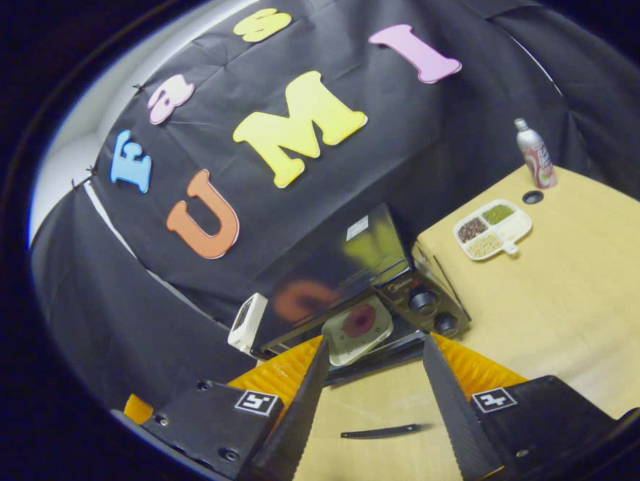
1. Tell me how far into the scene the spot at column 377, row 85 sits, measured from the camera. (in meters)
0.510 m
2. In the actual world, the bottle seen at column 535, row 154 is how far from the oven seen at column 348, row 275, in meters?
0.469 m
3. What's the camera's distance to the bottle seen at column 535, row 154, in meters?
0.284 m
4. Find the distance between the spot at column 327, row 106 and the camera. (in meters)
0.575 m
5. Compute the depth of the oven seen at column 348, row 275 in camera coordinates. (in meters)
0.313 m
